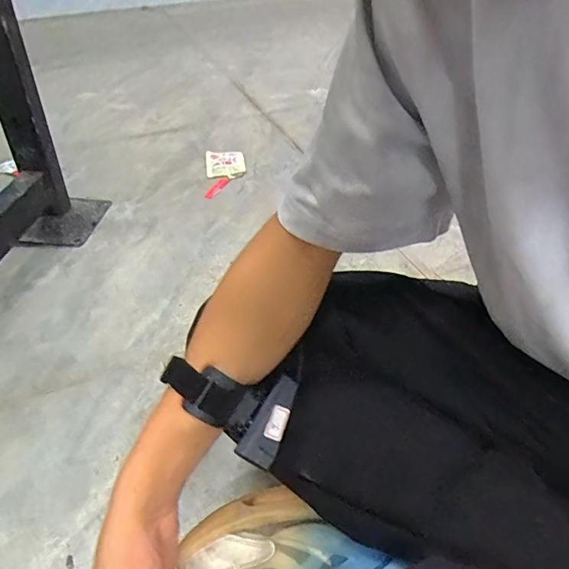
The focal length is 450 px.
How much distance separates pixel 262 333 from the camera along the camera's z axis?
33.7cm

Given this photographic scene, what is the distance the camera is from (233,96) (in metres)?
1.44

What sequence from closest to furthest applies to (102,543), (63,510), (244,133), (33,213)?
1. (102,543)
2. (63,510)
3. (33,213)
4. (244,133)

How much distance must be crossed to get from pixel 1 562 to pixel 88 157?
0.92 metres

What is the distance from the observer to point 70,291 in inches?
28.96

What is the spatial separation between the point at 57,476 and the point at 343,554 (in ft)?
1.09

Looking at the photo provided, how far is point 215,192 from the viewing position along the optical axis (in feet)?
3.18

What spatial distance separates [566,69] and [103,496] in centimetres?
53.3

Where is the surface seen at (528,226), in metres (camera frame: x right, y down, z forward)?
(0.137, -0.032, 0.253)

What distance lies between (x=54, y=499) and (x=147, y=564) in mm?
260

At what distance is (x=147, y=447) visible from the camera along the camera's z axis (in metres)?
0.31

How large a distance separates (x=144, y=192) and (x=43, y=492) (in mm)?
647

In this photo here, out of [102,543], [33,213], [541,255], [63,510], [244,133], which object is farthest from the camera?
[244,133]

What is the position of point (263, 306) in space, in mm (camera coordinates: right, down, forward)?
(-16, 16, 336)

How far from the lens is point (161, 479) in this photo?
1.005ft

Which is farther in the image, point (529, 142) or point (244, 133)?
point (244, 133)

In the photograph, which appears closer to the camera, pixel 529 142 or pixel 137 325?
pixel 529 142

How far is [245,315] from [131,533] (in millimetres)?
159

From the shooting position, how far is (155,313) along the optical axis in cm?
69.8

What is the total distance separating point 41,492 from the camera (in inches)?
19.38

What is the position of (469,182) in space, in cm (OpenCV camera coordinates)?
(11.0, -6.1, 26.9)

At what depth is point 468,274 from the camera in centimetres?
74.8
